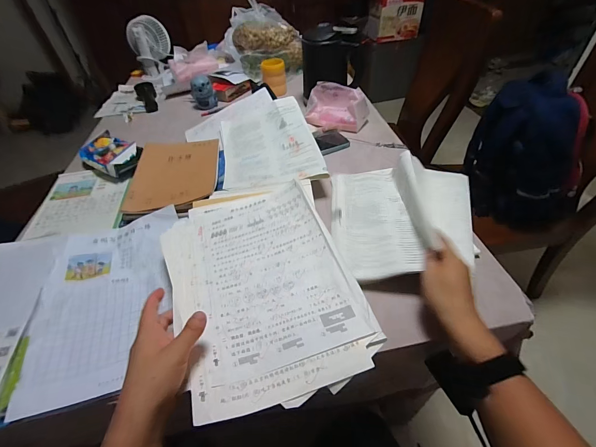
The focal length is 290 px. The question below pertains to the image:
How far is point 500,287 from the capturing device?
17.29 inches

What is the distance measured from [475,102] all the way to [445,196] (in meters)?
2.25

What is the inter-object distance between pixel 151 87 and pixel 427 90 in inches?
40.10

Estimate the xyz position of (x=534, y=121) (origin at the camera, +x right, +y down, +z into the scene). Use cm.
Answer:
(60.2, -26.0, 74.4)

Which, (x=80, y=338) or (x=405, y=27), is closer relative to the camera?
(x=80, y=338)

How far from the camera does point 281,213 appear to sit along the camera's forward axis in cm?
48.7

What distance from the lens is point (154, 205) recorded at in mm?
554

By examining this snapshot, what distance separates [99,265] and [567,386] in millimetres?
1517

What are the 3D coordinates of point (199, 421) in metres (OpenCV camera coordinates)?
(-0.093, 0.187, 0.277)

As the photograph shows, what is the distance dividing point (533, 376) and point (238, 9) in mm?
1858

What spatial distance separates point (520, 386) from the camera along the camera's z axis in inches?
11.84

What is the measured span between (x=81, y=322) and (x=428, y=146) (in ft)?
3.92

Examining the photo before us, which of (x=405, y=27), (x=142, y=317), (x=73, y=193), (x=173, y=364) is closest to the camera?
(x=173, y=364)

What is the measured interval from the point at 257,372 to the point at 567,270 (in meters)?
1.45

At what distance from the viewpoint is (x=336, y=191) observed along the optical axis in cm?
61.3

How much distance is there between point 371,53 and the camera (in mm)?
2181

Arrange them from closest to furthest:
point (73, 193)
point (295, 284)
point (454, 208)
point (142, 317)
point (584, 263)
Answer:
point (142, 317)
point (295, 284)
point (454, 208)
point (73, 193)
point (584, 263)

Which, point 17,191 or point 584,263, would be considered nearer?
point 17,191

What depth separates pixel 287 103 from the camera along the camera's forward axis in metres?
0.72

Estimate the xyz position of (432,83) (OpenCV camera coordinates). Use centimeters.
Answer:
(50.7, -53.0, 110.5)

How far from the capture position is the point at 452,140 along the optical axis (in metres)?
1.87

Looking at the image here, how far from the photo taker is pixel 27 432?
484mm

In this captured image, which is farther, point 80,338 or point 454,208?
point 454,208
